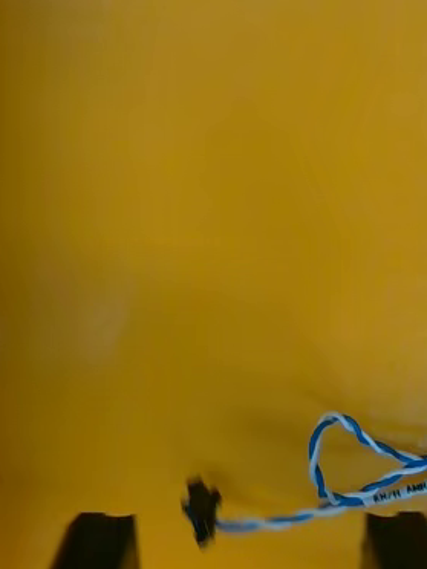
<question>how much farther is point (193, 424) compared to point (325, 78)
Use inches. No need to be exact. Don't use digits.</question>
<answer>two inches</answer>
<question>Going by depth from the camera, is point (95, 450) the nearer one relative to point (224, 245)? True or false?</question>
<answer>false</answer>
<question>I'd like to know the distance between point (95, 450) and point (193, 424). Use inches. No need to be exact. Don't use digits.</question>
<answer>one inch</answer>
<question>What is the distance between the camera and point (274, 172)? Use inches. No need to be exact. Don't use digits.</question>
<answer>four inches</answer>
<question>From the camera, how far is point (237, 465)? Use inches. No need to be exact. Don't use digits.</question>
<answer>six inches</answer>
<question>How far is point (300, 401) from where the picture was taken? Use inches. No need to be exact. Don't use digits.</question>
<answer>five inches</answer>
